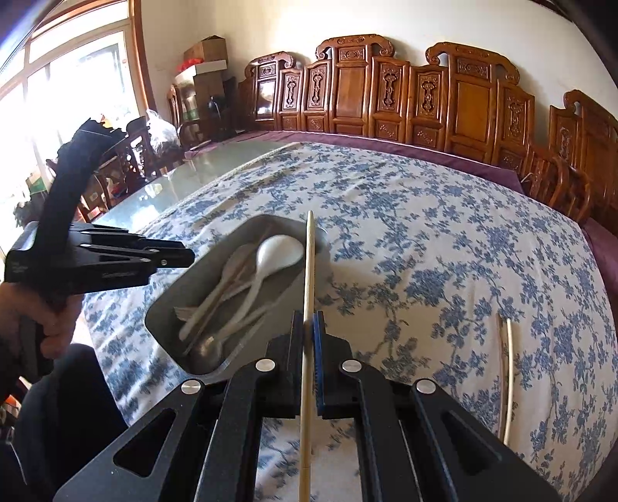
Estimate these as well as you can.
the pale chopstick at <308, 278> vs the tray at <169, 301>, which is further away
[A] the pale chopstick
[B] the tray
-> [B] the tray
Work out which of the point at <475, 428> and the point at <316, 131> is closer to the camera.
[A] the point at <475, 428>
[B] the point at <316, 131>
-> [A] the point at <475, 428>
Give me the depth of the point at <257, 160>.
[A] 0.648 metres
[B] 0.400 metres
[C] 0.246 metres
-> [A] 0.648 metres
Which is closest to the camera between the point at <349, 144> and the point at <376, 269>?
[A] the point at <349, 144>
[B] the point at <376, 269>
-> [B] the point at <376, 269>
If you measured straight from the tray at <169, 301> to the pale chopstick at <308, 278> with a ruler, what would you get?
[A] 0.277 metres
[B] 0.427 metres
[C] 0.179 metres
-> [C] 0.179 metres
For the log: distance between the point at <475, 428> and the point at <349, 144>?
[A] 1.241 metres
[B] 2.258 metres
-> [A] 1.241 metres
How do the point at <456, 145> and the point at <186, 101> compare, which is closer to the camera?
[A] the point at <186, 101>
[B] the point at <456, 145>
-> [B] the point at <456, 145>
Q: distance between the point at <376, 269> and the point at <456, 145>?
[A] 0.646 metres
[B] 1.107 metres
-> [B] 1.107 metres
